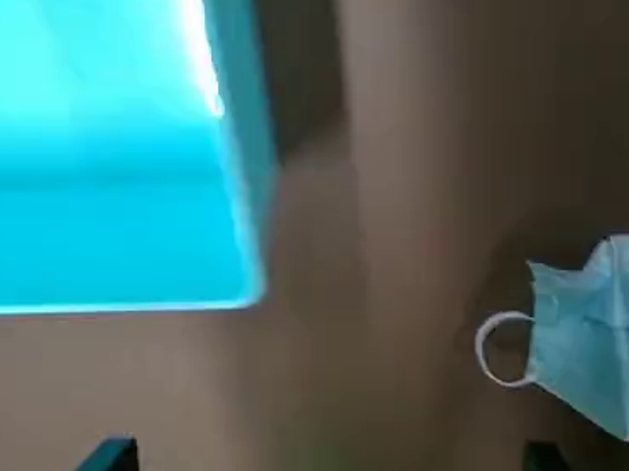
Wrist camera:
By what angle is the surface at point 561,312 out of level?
37 degrees.
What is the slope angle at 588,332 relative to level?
57 degrees.
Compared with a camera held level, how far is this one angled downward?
55 degrees.
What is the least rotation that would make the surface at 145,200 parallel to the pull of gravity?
3 degrees.
